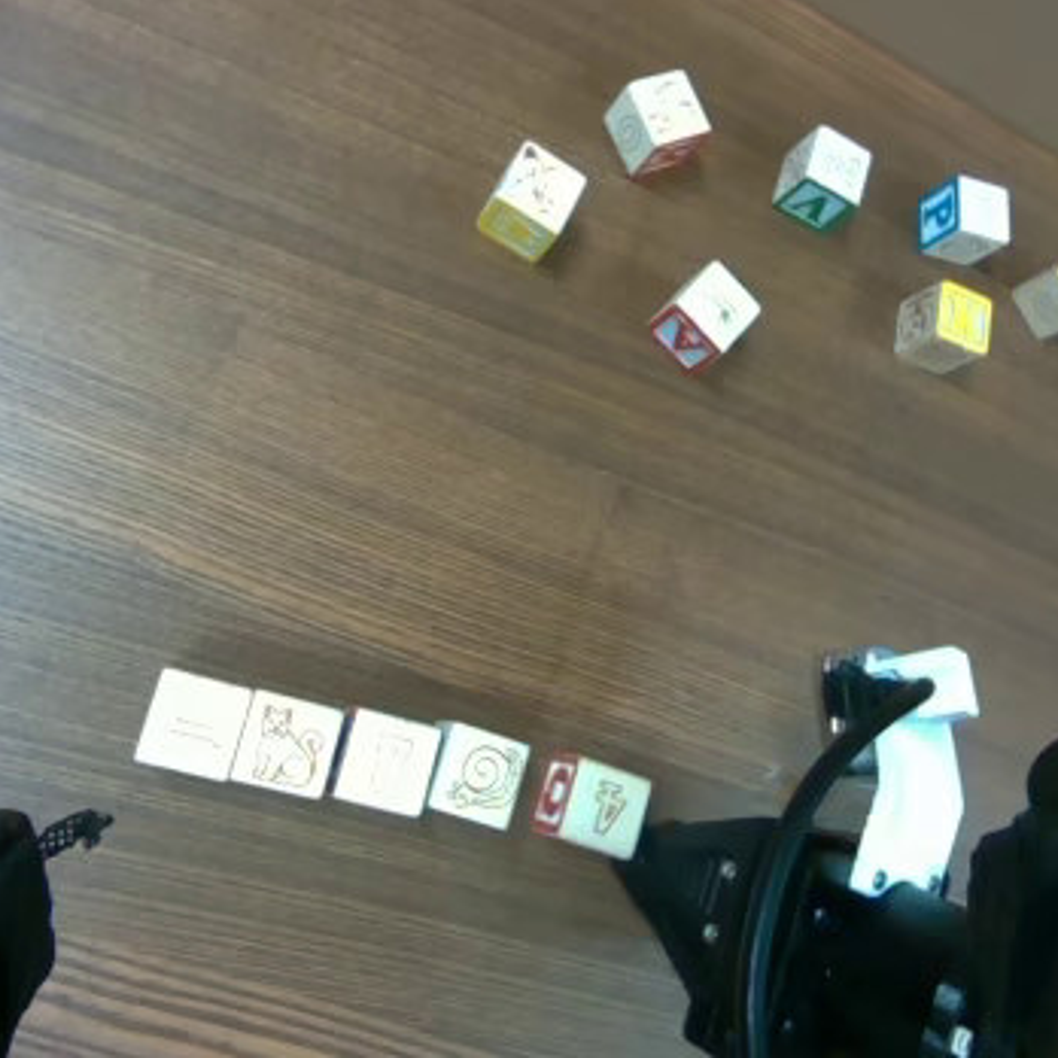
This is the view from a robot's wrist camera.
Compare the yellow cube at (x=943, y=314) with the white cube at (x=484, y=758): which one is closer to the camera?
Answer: Going with the white cube.
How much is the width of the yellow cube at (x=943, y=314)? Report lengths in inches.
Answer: 1.7 inches, roughly.
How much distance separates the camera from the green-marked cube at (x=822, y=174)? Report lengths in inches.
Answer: Around 17.5 inches.
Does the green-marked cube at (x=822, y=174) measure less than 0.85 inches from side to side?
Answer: no
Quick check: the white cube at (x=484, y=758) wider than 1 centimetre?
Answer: yes
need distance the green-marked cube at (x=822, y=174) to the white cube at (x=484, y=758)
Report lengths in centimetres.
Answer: Just about 29.7 centimetres.
